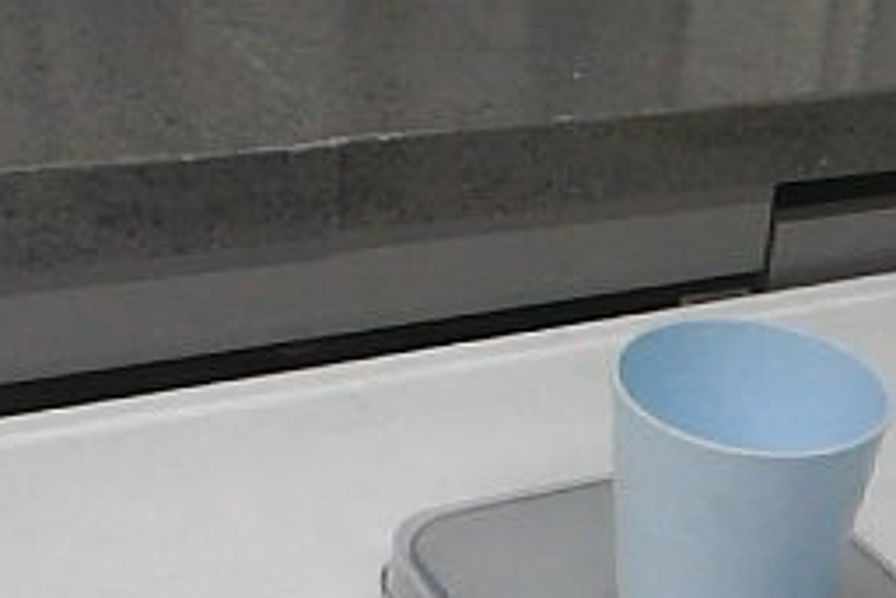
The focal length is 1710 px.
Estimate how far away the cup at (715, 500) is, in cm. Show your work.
True span ≈ 6.5 cm
Opposite edges: (614, 500), (859, 500)
Span in pixels = 859 − 614 = 245 px
Depth = focal length × true span / span in pixels = 1710 × 6.5 / 245 = 45.4 cm
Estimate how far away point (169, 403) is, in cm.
64.1
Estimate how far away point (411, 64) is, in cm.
72.2
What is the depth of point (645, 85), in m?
0.736
